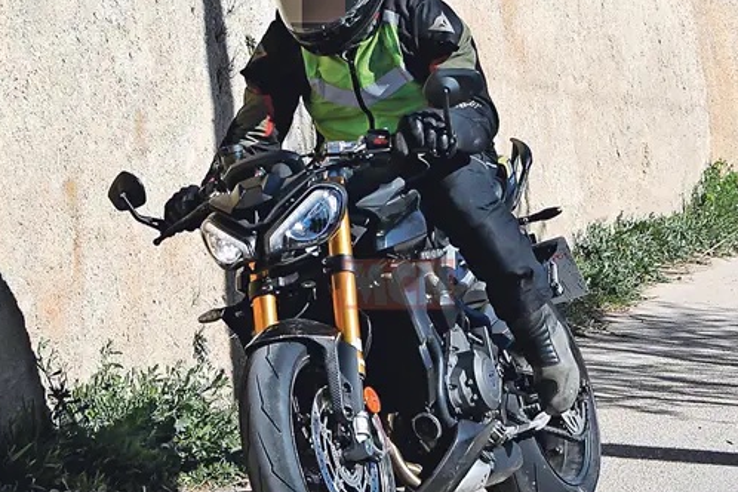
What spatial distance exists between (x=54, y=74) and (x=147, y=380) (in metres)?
1.21

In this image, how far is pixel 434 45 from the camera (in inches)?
432

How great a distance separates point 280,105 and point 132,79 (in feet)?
7.62

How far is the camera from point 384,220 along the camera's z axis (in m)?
10.5

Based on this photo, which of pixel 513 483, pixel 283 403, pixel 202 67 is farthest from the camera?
pixel 202 67

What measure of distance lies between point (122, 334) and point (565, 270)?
2035 mm

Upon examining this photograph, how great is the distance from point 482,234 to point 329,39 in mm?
704

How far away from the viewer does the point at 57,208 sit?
42.3ft

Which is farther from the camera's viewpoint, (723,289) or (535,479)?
(723,289)

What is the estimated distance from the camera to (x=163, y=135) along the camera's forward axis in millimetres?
14074

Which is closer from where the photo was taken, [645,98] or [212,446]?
[212,446]

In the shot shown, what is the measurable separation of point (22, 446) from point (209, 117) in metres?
2.59

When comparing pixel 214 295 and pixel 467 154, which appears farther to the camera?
pixel 214 295

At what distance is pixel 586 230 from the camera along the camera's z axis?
20801 millimetres

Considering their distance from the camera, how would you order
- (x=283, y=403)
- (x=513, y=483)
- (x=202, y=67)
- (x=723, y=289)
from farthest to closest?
(x=723, y=289) → (x=202, y=67) → (x=513, y=483) → (x=283, y=403)

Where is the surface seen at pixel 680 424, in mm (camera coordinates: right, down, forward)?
(1192, 682, 14569)

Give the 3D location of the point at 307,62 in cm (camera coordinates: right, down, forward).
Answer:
(-18, -54, 1122)

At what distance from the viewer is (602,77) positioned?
21705 mm

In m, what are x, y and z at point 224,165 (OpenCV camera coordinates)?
(-0.40, -0.22, 10.57)

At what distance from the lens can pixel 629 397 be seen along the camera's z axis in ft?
51.1

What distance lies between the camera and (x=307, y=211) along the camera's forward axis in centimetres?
990

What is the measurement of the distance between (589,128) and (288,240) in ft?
37.9

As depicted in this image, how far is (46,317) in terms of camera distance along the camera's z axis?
1277 centimetres
